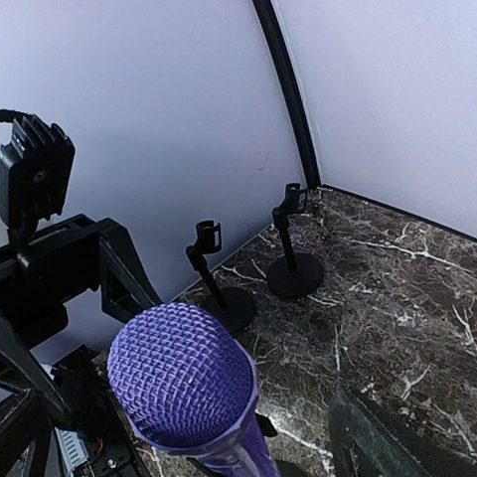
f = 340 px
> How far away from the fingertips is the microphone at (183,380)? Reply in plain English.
The distance separating the microphone at (183,380) from the fingertips is 0.013 meters.
